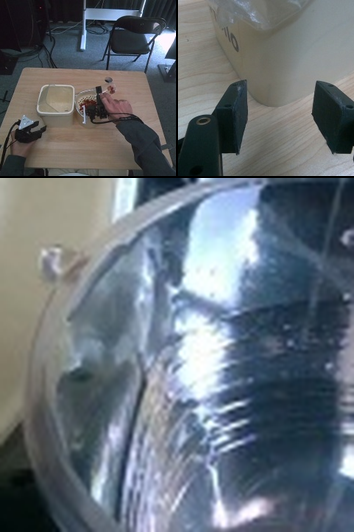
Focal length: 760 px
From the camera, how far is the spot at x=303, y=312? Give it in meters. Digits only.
0.125
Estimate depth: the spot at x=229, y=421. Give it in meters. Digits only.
0.130
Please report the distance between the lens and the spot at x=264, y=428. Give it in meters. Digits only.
0.134
